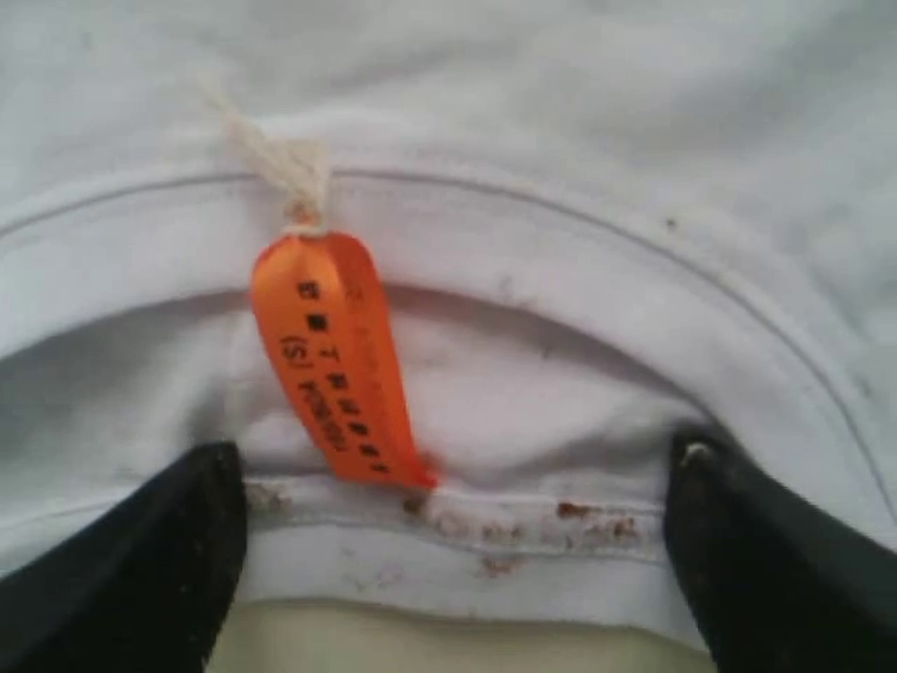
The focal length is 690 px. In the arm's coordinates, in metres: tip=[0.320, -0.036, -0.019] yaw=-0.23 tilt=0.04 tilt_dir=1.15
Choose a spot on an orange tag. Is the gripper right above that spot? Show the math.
Orange tag: at (337, 359)
Going straight down, the gripper lands at: (455, 489)
Offset right in the picture ≈ -0.017 m
Offset up in the picture ≈ 0.030 m
Picture right, in the arm's axes = (cos(yaw), sin(yaw)) = (cos(-0.23), sin(-0.23)) = (0.974, -0.228)
Picture up, in the arm's axes = (-sin(yaw), cos(yaw)) = (0.228, 0.974)
Move = offset right * picture right + offset up * picture up = -0.017 * (0.974, -0.228) + 0.030 * (0.228, 0.974) = (-0.010, 0.033) m
Goal = tip + move = (0.320, -0.036) + (-0.010, 0.033) = (0.310, -0.003) m
Distance to move = sqrt((-0.010)^2 + 0.033^2) = 0.034 m
Lined up (within 0.02 m)? 0.034 >= 0.02, so no
